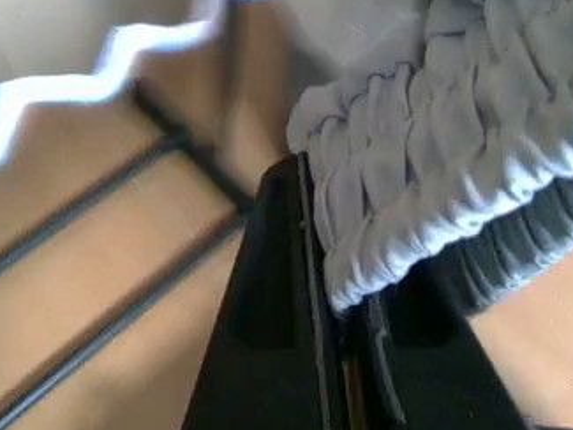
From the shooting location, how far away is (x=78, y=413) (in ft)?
2.250

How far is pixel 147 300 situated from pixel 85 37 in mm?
355

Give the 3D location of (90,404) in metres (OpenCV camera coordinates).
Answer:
(-0.237, 0.229, 0.692)

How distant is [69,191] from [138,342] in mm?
233

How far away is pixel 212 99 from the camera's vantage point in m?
0.880

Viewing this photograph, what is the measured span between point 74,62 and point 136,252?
270 millimetres

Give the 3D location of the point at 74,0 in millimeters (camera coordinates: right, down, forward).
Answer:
(-259, -262, 685)

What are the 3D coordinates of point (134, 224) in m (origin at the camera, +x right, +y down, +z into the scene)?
(-0.210, 0.013, 0.788)

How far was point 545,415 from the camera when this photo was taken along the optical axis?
78.0 cm

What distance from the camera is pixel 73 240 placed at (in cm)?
76.3

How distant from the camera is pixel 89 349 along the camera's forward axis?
2.346 feet

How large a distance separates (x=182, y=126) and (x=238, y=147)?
0.090 m

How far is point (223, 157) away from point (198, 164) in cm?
3.8

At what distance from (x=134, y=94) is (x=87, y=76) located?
0.263ft

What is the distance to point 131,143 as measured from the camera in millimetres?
832

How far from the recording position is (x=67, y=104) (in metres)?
0.836

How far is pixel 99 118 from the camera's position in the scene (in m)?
0.836

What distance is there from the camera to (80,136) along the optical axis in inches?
32.30
